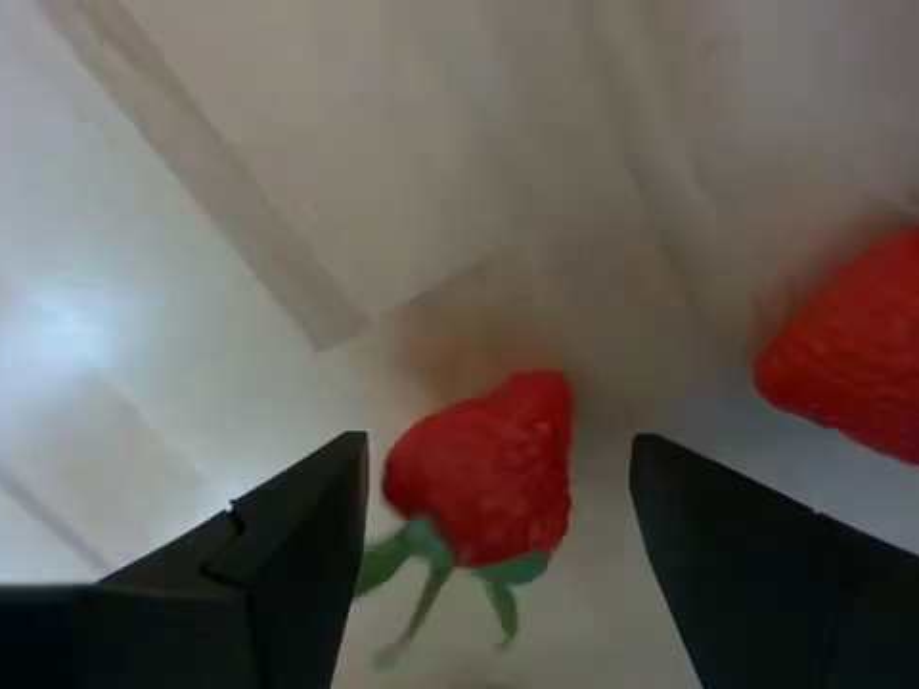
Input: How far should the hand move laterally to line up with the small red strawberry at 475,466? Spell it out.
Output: Left six millimetres
